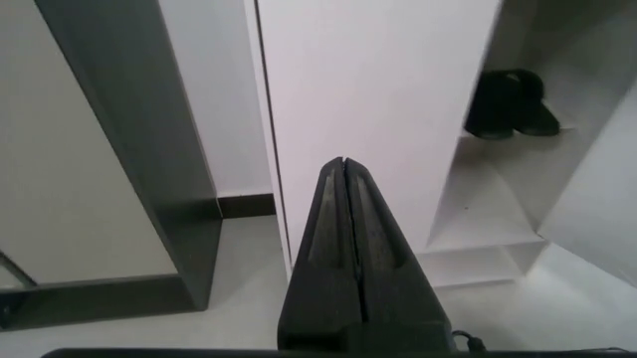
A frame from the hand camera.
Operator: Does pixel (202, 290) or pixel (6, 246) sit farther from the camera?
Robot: Pixel (202, 290), by depth.
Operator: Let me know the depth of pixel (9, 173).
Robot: 17.1 inches or so.
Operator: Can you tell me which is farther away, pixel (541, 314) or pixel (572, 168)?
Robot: Pixel (541, 314).
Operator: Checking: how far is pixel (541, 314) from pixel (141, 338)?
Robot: roughly 34.1 inches
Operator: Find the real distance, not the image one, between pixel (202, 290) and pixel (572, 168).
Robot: Looks like 30.2 inches.
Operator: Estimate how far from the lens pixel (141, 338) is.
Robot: Around 26.4 inches.
